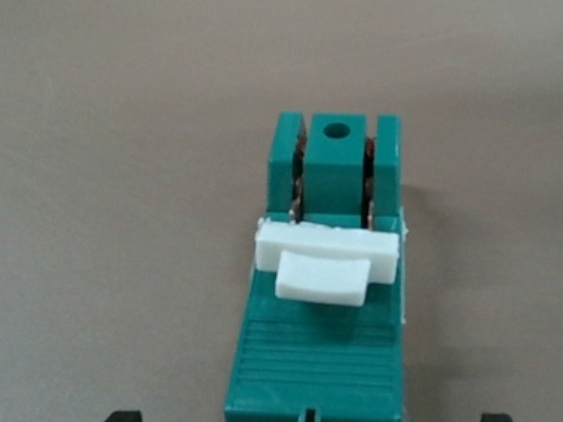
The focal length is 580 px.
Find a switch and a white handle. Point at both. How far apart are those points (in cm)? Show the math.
Switch: at (321, 297), depth: about 14.2 cm
White handle: at (326, 265), depth: about 14.8 cm
Offset across the image: about 0.8 cm
Depth offset = 14.8 - 14.2 = 0.6 cm
Straight-line distance = sqrt(offset across the image^2 + depth offset^2) = sqrt(0.8^2 + 0.6^2) = 1.0 cm
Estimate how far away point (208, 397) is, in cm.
17.0
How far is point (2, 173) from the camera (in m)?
0.246
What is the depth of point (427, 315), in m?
0.190
